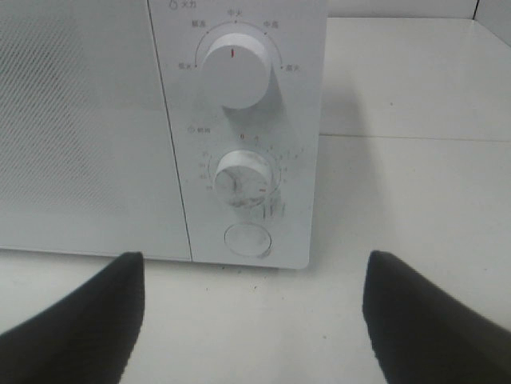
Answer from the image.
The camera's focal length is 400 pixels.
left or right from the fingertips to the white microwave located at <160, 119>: left
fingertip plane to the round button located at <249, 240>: 16.4 cm
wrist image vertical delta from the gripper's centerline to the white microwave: up by 1.7 cm
